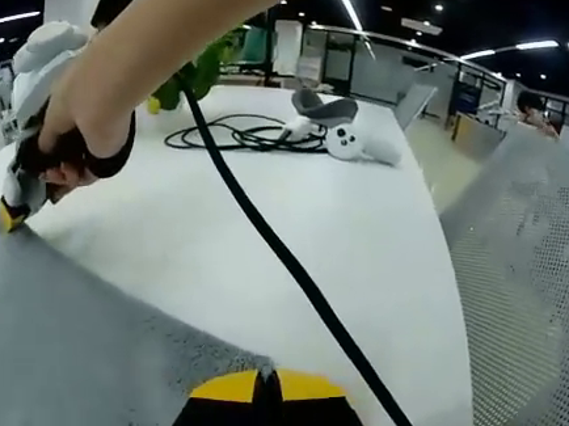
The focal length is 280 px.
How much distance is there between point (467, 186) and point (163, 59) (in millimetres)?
381

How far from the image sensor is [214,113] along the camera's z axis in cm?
72.7

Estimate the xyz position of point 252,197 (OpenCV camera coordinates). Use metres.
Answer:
(-0.036, -0.018, 0.312)

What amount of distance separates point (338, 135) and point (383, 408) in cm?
42.3

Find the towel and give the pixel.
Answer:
(38, 371)

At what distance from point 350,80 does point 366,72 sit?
39.5cm

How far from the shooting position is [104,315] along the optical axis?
0.492 feet

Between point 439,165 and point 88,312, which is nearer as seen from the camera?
point 88,312

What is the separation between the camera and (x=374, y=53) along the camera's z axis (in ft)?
16.439

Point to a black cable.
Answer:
(310, 291)

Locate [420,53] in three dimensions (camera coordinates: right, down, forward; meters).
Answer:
(2.926, -3.566, 4.798)

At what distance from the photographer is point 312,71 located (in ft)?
16.857

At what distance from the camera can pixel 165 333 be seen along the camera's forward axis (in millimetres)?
149

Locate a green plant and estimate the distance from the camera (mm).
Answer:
[202,63], 459 mm

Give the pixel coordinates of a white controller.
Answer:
(350, 142)

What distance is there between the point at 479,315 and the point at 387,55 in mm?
6292

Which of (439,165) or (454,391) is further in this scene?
(439,165)

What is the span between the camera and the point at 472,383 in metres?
0.129

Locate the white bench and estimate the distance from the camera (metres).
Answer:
(300, 227), 0.268 metres

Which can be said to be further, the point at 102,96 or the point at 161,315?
the point at 161,315

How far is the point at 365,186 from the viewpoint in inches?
14.75

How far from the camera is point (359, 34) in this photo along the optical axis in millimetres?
4841
